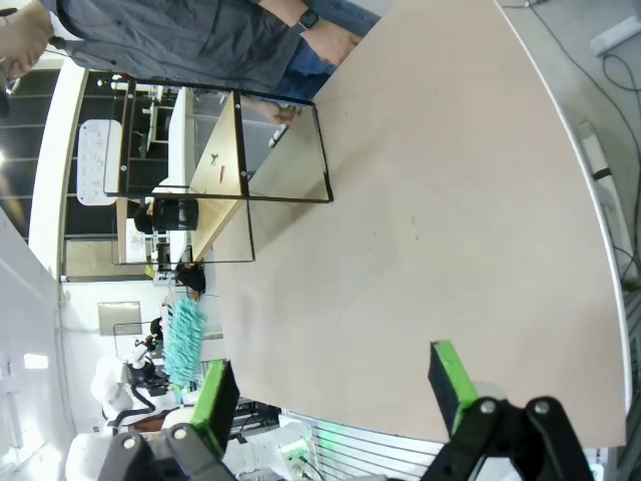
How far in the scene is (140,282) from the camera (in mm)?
4184

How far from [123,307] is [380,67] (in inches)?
175.50

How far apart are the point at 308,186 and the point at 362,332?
28.2 cm

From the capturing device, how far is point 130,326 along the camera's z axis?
4.087 m

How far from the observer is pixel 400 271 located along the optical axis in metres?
0.475

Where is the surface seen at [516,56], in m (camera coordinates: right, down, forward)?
(0.203, -0.197, 0.292)

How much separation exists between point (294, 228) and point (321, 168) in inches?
5.82

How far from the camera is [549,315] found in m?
0.291

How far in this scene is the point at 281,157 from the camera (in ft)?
2.527

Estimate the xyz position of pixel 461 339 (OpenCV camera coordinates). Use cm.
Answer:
(16.5, 9.8, 38.2)

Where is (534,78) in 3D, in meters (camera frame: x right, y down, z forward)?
(0.212, -0.168, 0.281)

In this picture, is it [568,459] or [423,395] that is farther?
[423,395]

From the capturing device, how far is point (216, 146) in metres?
0.589

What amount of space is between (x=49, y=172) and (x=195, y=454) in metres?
4.931

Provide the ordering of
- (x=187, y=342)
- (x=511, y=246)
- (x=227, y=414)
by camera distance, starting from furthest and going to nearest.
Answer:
(x=187, y=342), (x=511, y=246), (x=227, y=414)

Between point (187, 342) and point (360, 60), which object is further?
point (187, 342)

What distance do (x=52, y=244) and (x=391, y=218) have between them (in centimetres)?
453.6

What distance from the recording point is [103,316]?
155.98 inches

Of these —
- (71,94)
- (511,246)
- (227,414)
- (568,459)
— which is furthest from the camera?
(71,94)

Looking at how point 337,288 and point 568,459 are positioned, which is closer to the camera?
point 568,459

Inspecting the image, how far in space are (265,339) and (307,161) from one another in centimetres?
46.0

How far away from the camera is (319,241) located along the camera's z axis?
2.103 ft

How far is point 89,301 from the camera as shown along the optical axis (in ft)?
12.827
